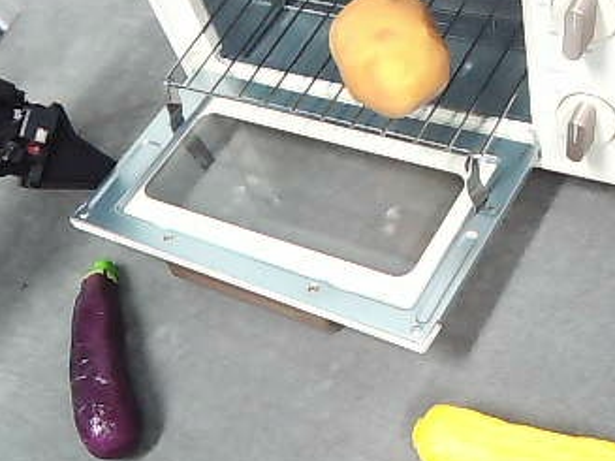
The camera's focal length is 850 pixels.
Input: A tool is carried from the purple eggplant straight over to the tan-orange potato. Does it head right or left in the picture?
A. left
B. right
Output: B
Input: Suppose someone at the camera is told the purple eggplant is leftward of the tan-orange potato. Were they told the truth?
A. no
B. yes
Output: B
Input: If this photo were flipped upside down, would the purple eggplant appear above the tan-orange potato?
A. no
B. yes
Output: B
